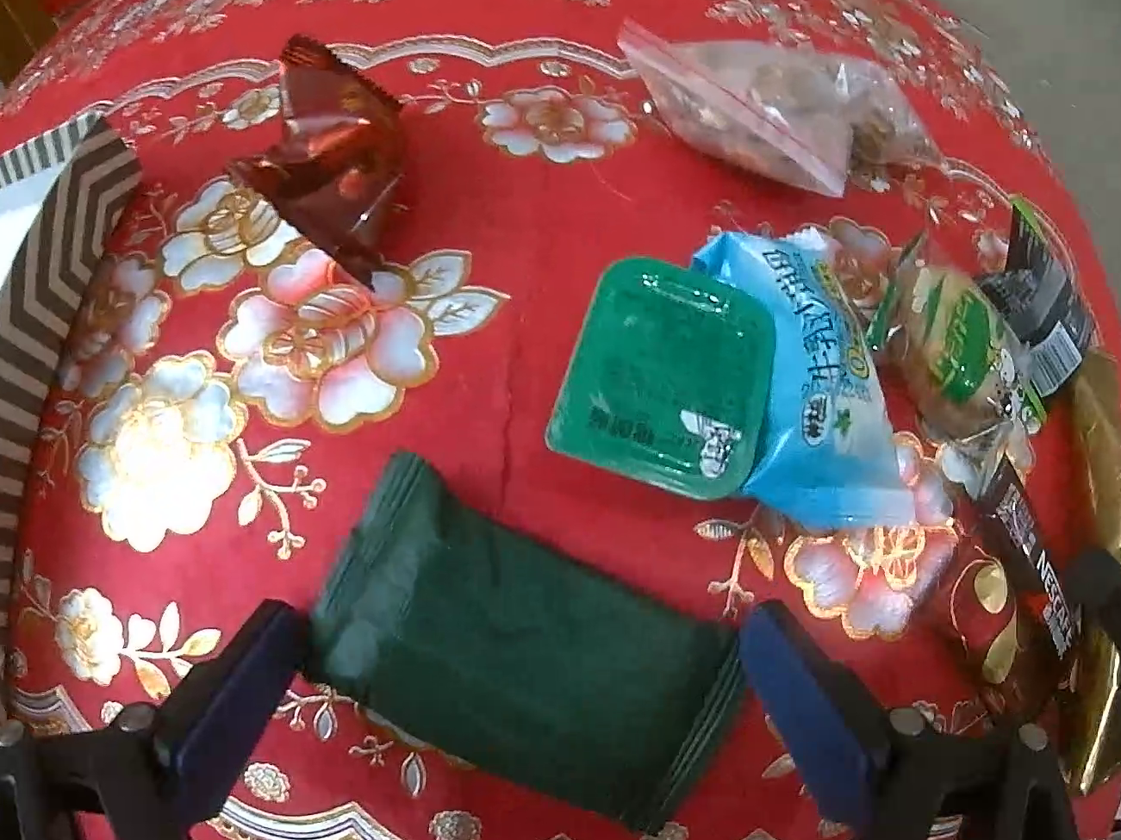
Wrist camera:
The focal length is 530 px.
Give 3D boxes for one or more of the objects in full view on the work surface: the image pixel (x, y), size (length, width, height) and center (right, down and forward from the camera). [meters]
blue snack packet: [827, 460]; [0.085, 0.049, 0.026]; [0.060, -0.015, 0.121] m

